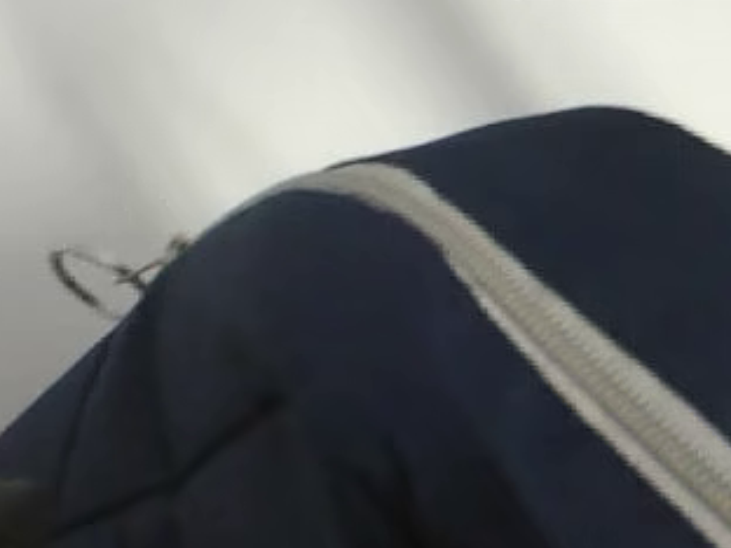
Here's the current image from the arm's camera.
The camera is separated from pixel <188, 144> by 14 inches.
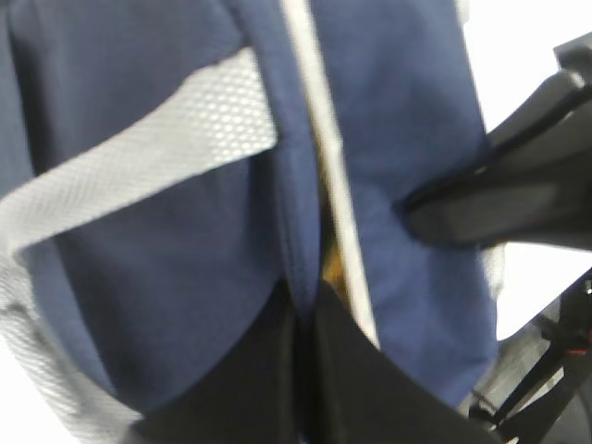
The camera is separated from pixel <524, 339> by 59 inches.
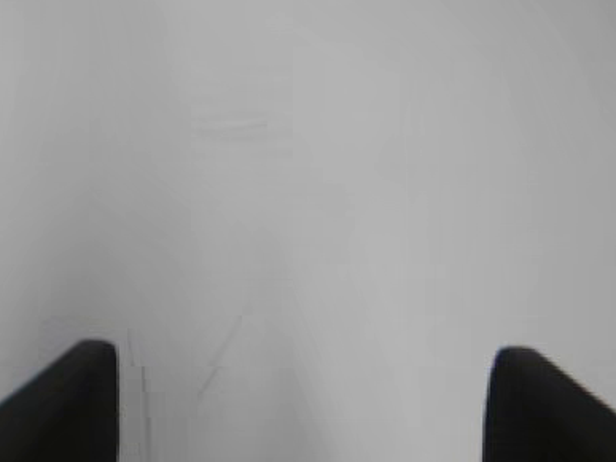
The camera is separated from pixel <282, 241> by 13 inches.
